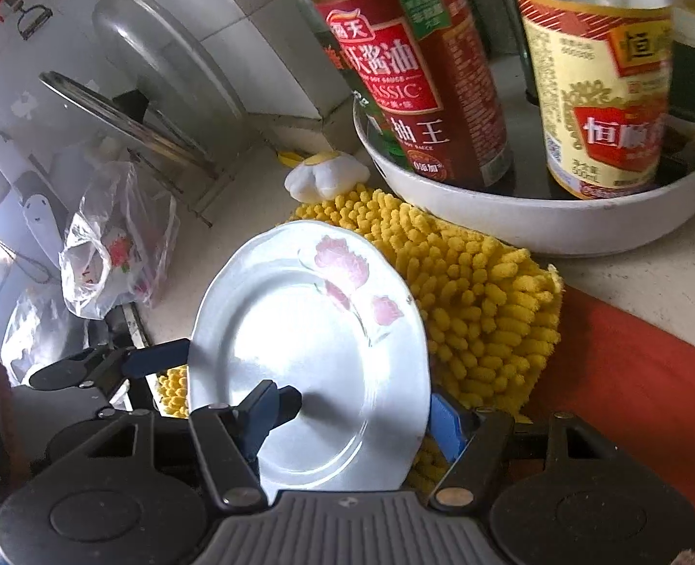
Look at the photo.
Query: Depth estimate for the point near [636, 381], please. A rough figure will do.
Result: It's roughly 136 mm from the lens.
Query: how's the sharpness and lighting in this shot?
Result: a bit soft, with decent light and some glare
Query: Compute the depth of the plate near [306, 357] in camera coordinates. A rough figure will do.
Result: Its depth is about 168 mm.
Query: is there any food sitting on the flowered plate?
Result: no, it's empty
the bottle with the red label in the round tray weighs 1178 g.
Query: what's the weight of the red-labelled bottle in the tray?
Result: 1178 g
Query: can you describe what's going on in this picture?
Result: a gripper with blue-lined jaws is at a white plate with pink flowers, in what looks like a kitchen. the plate is in front of a fluffy yellow cloth, with sauce bottles in a round white tray behind it. there are also plastic bags and a clear round lid off to the left.
